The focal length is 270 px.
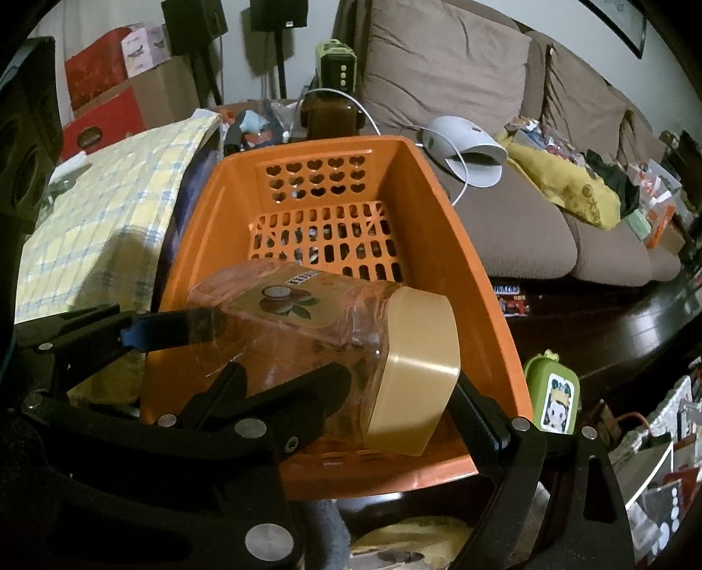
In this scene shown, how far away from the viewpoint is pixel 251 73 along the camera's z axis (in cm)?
76.9

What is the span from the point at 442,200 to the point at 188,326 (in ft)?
0.703

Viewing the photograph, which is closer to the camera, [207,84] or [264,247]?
[264,247]

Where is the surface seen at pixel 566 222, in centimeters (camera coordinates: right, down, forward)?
(59.7, -18.3, 52.4)

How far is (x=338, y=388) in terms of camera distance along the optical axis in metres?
0.088

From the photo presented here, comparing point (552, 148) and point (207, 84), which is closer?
point (552, 148)

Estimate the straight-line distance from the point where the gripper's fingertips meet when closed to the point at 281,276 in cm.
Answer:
5.6

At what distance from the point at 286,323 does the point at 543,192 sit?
2.487 feet

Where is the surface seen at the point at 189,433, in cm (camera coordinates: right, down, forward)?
(-3.3, 3.1, 4.5)

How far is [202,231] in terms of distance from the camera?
0.214 meters

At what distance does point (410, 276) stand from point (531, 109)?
37.05 inches

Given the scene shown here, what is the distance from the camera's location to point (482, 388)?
6.02 inches

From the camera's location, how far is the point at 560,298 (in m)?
0.845

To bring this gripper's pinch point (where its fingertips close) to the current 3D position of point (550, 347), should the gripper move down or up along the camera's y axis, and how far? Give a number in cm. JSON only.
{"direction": "down", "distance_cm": 16.9}

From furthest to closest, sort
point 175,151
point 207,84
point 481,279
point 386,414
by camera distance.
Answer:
1. point 207,84
2. point 175,151
3. point 481,279
4. point 386,414

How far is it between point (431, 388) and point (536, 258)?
560 millimetres

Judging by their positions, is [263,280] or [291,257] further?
[291,257]

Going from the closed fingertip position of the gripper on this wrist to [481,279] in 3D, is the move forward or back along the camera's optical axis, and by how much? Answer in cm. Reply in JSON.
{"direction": "forward", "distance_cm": 3.8}

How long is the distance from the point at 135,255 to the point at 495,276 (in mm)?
591

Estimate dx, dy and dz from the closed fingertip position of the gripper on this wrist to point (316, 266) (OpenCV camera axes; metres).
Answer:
(-0.029, -0.061, 0.145)

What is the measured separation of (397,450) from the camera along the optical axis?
0.101 meters

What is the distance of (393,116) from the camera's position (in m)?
0.605

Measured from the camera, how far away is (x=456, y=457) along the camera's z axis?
0.360 ft

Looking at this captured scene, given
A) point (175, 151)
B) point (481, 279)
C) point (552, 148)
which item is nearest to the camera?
point (481, 279)

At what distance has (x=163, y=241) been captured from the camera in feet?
0.601

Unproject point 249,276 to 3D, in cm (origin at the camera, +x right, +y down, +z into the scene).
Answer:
(-4.9, -0.7, 13.6)

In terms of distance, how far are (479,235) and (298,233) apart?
343mm
